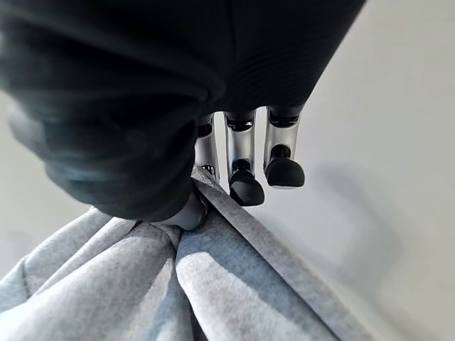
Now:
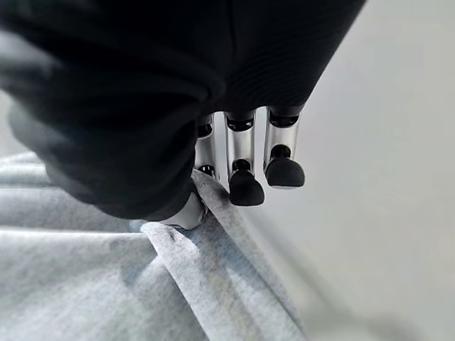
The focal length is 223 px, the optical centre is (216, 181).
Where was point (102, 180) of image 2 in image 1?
on the gripper
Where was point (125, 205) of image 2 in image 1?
on the gripper
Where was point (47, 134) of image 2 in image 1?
on the gripper
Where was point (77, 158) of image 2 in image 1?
on the gripper
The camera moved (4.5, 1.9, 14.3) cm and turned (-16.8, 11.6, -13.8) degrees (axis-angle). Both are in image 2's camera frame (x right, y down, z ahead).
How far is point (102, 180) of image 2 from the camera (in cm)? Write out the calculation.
In image 1: it moves with the camera, so can't triangulate
Depth by eye ≈ 6.2 cm
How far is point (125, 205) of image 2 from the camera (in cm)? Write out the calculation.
In image 1: it moves with the camera, so can't triangulate
Depth by eye ≈ 7.5 cm
